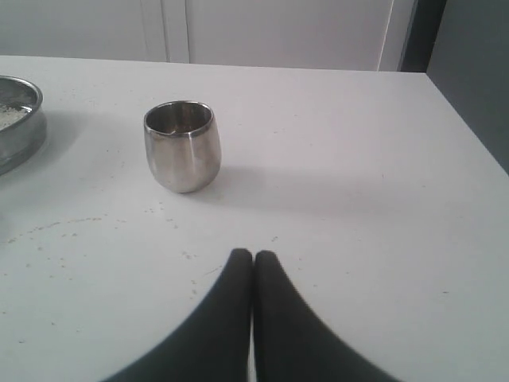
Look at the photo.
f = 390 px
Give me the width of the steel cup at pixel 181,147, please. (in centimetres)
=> about 7.2 cm
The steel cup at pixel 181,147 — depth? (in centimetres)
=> about 36.3 cm
